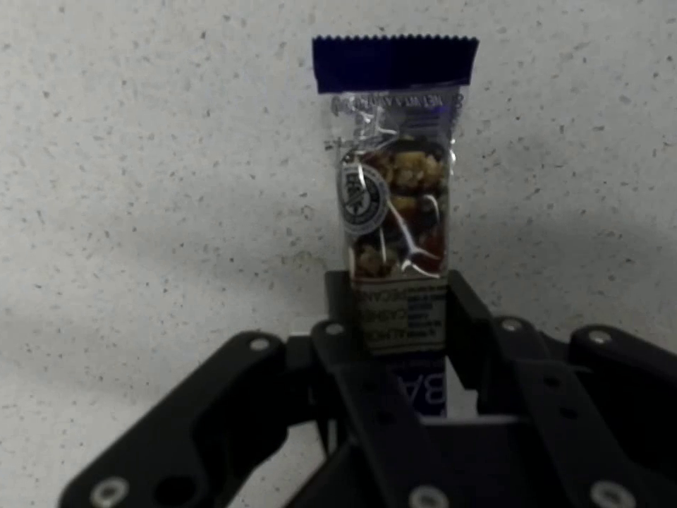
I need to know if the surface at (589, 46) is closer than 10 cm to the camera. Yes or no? no
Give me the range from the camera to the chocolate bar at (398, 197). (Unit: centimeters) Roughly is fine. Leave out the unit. 14
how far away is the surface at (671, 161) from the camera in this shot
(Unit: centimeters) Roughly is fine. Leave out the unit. 22
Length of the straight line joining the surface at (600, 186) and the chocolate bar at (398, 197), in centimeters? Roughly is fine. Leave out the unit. 13
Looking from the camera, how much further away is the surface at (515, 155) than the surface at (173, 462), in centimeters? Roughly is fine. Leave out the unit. 14
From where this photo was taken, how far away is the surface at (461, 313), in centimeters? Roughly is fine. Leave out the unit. 14
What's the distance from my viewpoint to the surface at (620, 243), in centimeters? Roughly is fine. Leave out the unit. 24
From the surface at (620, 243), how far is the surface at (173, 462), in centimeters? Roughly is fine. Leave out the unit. 22
